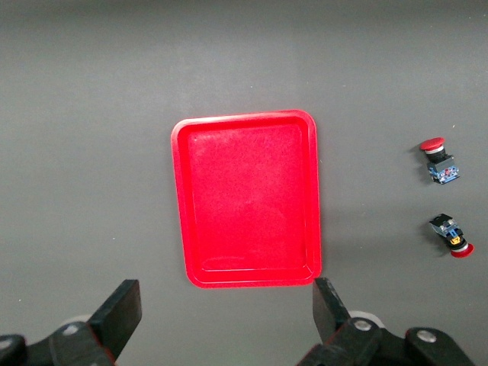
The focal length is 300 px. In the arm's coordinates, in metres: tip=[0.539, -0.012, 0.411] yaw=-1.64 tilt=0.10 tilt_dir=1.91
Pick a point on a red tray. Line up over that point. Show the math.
Red tray: pixel (246, 174)
Spot straight below the gripper: (260, 191)
Error right in the picture ≈ -0.026 m
Error up in the picture ≈ 0.031 m
Picture right, in the arm's axes = (cos(yaw), sin(yaw)) = (cos(-1.64), sin(-1.64)) = (-0.069, -0.998)
Picture up, in the arm's axes = (-sin(yaw), cos(yaw)) = (0.998, -0.069)
Move = error right · picture right + error up · picture up = -0.026 · (-0.069, -0.998) + 0.031 · (0.998, -0.069) = (0.033, 0.024) m
Target = tip + move = (0.539, -0.012) + (0.033, 0.024) = (0.572, 0.012) m
Distance to move = √(0.033² + 0.024²) = 0.041 m
Lined up already (within 0.02 m)? 0.041 ≥ 0.02, so no
